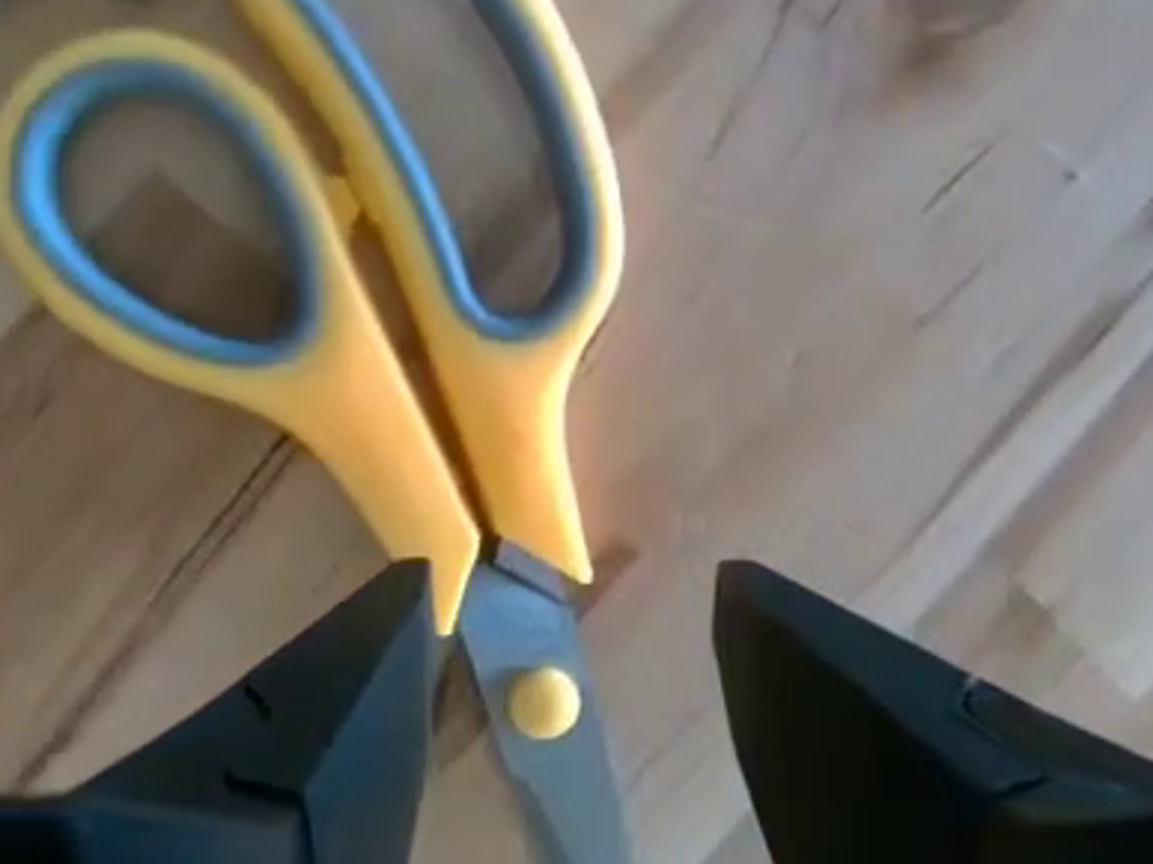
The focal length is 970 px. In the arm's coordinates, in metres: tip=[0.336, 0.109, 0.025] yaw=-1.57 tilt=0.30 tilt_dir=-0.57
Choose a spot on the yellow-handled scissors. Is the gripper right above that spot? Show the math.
Yellow-handled scissors: pixel (493, 397)
Where the gripper would land: (541, 545)
Offset right in the picture ≈ -0.007 m
Offset up in the picture ≈ 0.021 m
Picture right, in the arm's axes = (cos(yaw), sin(yaw)) = (cos(-1.57), sin(-1.57)) = (0.001, -1.000)
Picture up, in the arm's axes = (-sin(yaw), cos(yaw)) = (1.000, 0.001)
Move = offset right × picture right + offset up × picture up = -0.007 × (0.001, -1.000) + 0.021 × (1.000, 0.001) = (0.021, 0.007) m
Goal = tip + move = (0.336, 0.109) + (0.021, 0.007) = (0.357, 0.116) m
Length of the move = √(0.021² + 0.007²) = 0.022 m
Lined up (within 0.02 m)? 0.022 ≥ 0.02, so no
